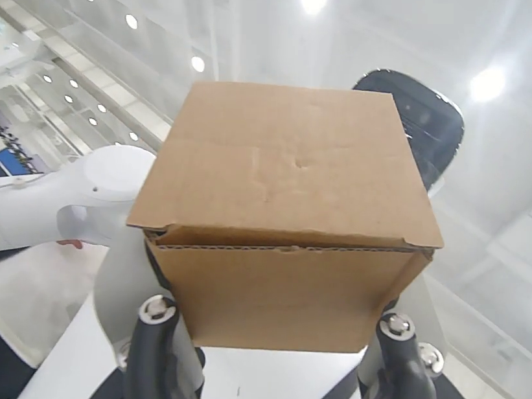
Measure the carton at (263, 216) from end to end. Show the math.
True size ≈ 8.2 cm
Edges: (130, 211), (437, 223)
Size in the image = √((437 − 130)² + (223 − 211)²) = 307 px
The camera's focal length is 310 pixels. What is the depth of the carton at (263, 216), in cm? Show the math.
Distance from the camera = focal length × true size / size in the image = 310 × 8.2 / 307 = 8.3 cm
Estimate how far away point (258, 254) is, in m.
0.084
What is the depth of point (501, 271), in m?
3.698
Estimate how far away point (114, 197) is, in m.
0.384
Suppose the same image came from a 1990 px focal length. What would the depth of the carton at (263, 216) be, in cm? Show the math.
Distance from the camera = focal length × true size / size in the image = 1990 × 8.2 / 307 = 53.2 cm
